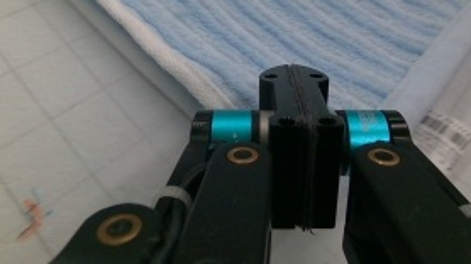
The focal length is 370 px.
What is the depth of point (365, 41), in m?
0.17
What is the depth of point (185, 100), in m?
0.13
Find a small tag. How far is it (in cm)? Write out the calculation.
Pixel: (444, 136)
Endpoints: (421, 124), (463, 155)
Size in pixels = √((463 - 421)² + (155 - 124)²) = 52 px
True size ≈ 2.1 cm
Distance from the camera = focal length · true size / size in pixels = 370 · 2.1 / 52 = 14.9 cm
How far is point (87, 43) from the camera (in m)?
0.14
